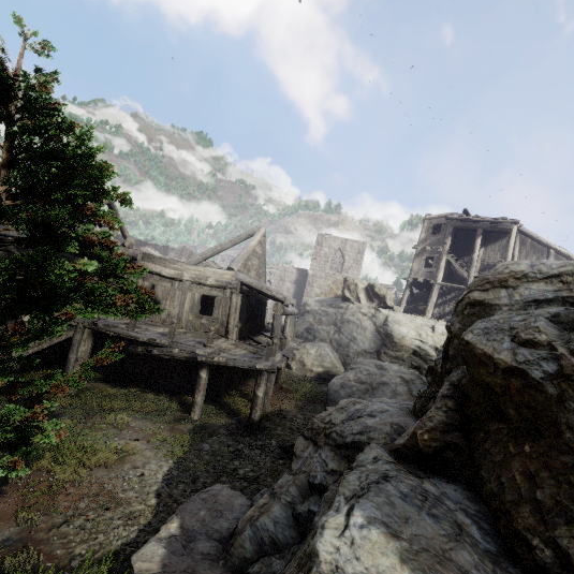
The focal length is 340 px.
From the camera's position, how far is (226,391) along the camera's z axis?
16.3 m

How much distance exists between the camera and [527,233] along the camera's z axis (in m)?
25.8

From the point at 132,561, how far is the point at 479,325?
19.8 ft

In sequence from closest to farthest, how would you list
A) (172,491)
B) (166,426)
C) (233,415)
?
1. (172,491)
2. (166,426)
3. (233,415)

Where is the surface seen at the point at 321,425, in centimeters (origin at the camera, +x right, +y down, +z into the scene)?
(81, 325, 781)

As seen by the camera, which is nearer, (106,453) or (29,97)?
(29,97)

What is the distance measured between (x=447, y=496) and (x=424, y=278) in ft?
86.0

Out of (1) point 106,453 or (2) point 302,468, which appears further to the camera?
(1) point 106,453

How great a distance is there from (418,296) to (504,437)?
2806 centimetres

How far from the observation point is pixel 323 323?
26.5 m

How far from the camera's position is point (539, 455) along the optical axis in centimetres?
307

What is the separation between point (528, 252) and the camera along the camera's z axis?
25.6 m

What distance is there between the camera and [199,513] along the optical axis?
6.48 meters

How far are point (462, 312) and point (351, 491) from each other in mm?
3245

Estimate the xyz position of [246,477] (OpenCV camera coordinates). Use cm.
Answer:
(-110, 523, 917)

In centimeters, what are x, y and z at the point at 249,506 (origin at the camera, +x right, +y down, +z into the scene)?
(-76, 449, 680)

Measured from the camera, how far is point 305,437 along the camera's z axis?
8087mm

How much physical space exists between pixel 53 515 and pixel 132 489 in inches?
61.1

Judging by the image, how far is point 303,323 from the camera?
90.2 ft

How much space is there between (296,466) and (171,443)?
16.3 ft

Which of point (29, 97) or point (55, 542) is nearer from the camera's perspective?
point (29, 97)

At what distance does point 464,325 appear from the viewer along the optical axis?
519 centimetres

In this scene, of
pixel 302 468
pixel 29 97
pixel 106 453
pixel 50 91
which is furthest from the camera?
pixel 106 453
